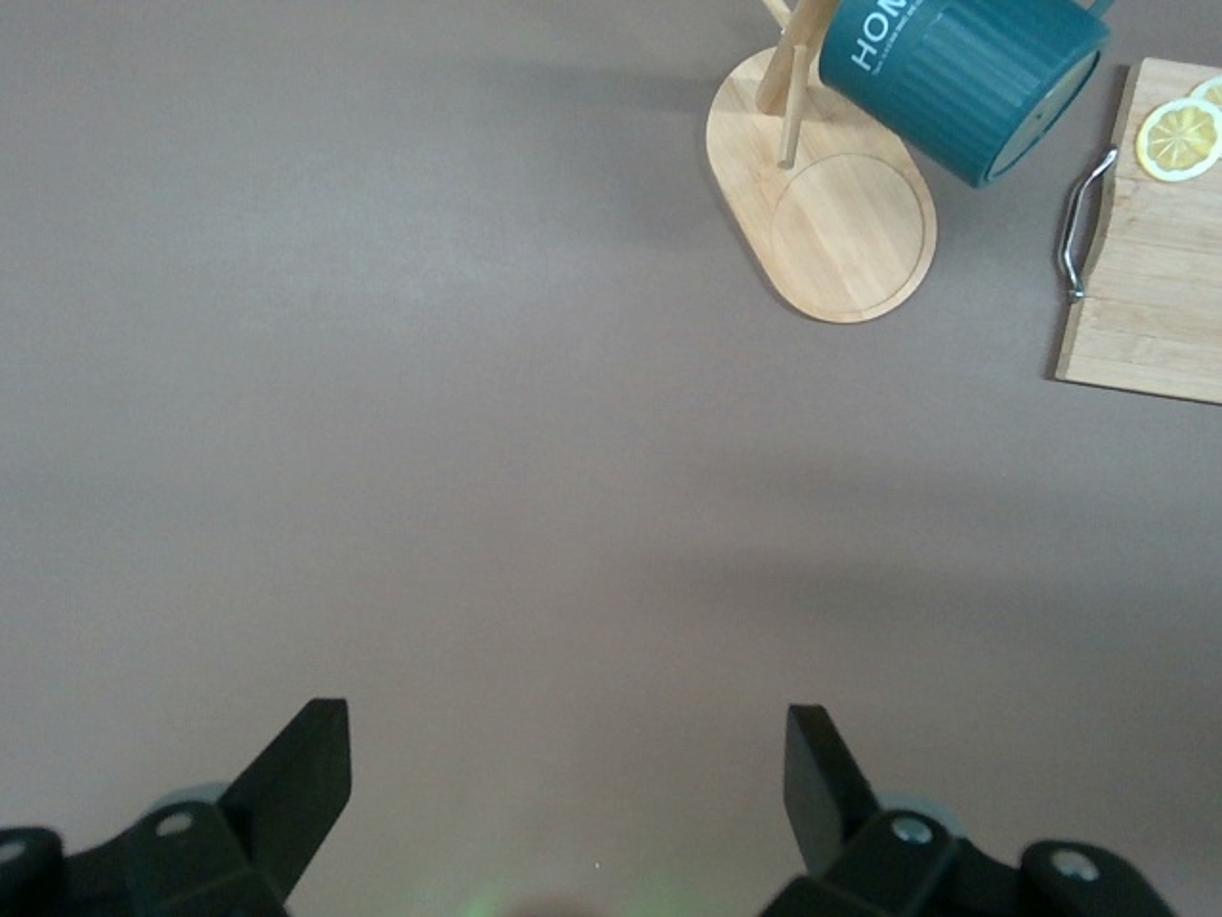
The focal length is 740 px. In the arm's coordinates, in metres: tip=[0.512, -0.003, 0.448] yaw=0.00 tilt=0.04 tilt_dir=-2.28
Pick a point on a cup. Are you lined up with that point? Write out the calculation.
Cup: at (963, 85)
Spot straight below the gripper: (619, 475)
Error right in the image ≈ 0.159 m
Error up in the image ≈ 0.204 m
Image right, in the arm's axes = (cos(yaw), sin(yaw)) = (cos(0.00), sin(0.00)) = (1.000, 0.000)
Image up, in the arm's axes = (-sin(yaw), cos(yaw)) = (0.000, 1.000)
Move = error right × image right + error up × image up = 0.159 × (1.000, 0.000) + 0.204 × (0.000, 1.000) = (0.159, 0.204) m
New position = tip + move = (0.512, -0.003) + (0.159, 0.204) = (0.671, 0.201) m
Length of the move = √(0.159² + 0.204²) = 0.259 m
Lined up (within 0.02 m)? 0.259 ≥ 0.02, so no
